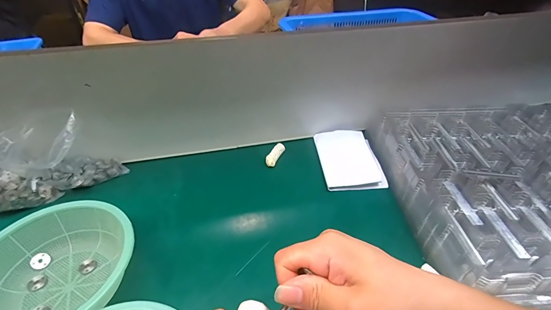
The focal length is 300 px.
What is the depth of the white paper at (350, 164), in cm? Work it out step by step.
Endpoints: (313, 135), (388, 187)
Physical span: about 17.3 cm
Span in the image = sqrt((388 - 313)^2 + (187 - 135)^2) = 91 px
Depth = focal length * physical span / span in the image = 300 * 17.3 / 91 = 57.0 cm
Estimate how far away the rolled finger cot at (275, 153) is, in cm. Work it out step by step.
Endpoints: (282, 143), (267, 166)
Physical span: about 5.3 cm
Span in the image = sqrt((282 - 267)^2 + (166 - 143)^2) = 27 px
Depth = focal length * physical span / span in the image = 300 * 5.3 / 27 = 58.9 cm
